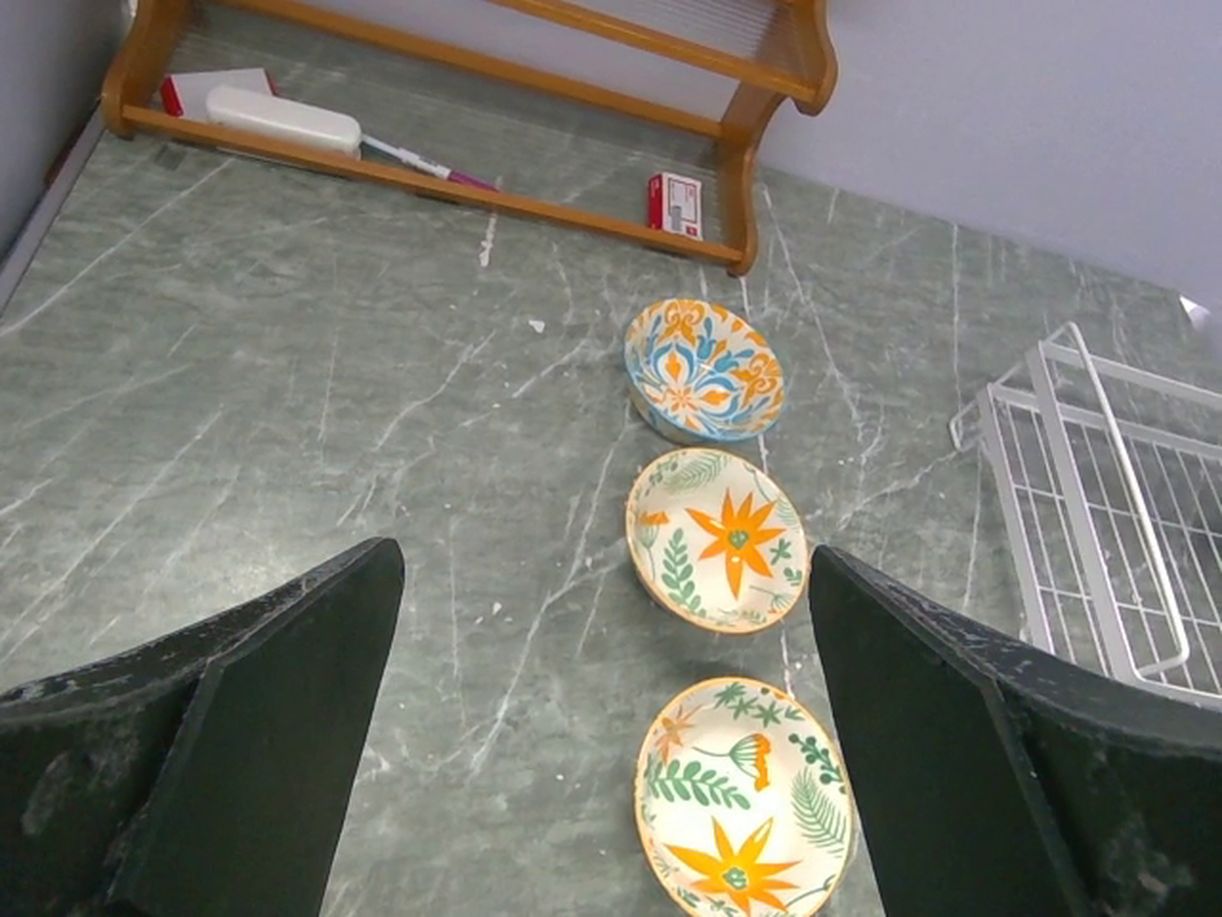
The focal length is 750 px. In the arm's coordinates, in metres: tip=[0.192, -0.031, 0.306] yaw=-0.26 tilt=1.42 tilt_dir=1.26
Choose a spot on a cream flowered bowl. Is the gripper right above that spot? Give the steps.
Cream flowered bowl: pixel (715, 530)
Spot straight below the gripper: (435, 777)
Error right in the image ≈ 0.163 m
Error up in the image ≈ 0.164 m
Image right, in the arm's axes = (cos(yaw), sin(yaw)) = (cos(-0.26), sin(-0.26)) = (0.966, -0.257)
Image up, in the arm's axes = (-sin(yaw), cos(yaw)) = (0.257, 0.966)
Move = error right * image right + error up * image up = 0.163 * (0.966, -0.257) + 0.164 * (0.257, 0.966) = (0.200, 0.117) m
Target = tip + move = (0.192, -0.031) + (0.200, 0.117) = (0.392, 0.086) m
Length of the move = sqrt(0.200^2 + 0.117^2) = 0.232 m
Lined up (within 0.02 m)? 0.232 >= 0.02, so no
